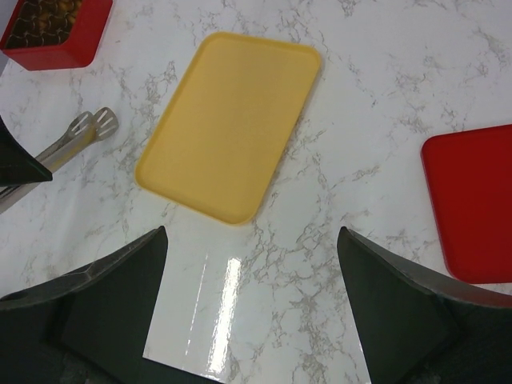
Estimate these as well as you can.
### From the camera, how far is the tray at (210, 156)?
about 19.1 inches

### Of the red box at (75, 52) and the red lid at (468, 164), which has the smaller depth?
the red lid

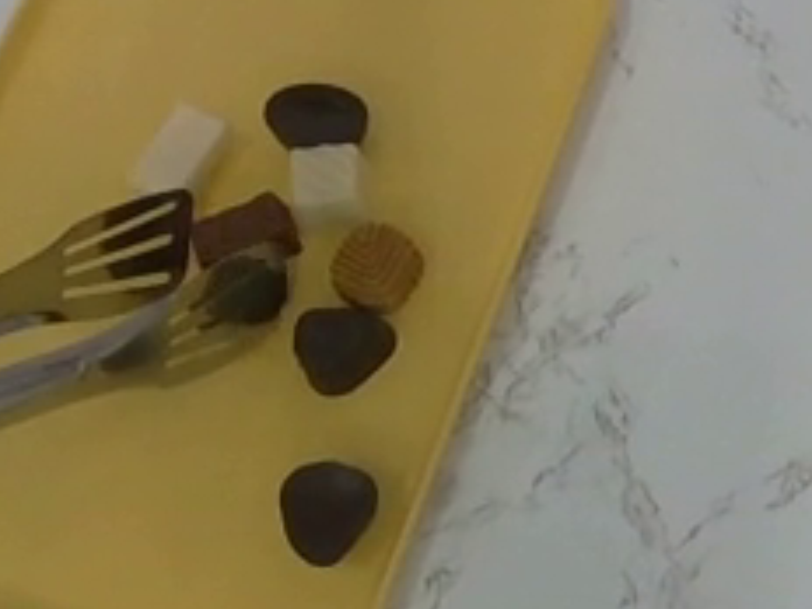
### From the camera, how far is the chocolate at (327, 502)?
about 16.9 inches

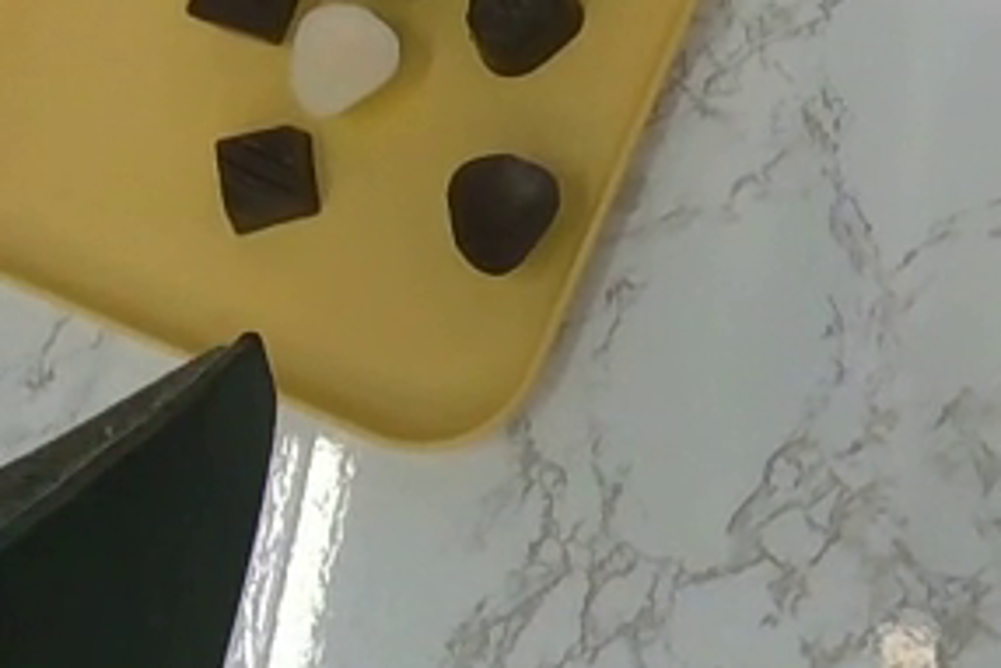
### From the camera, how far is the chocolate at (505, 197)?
about 15.0 inches

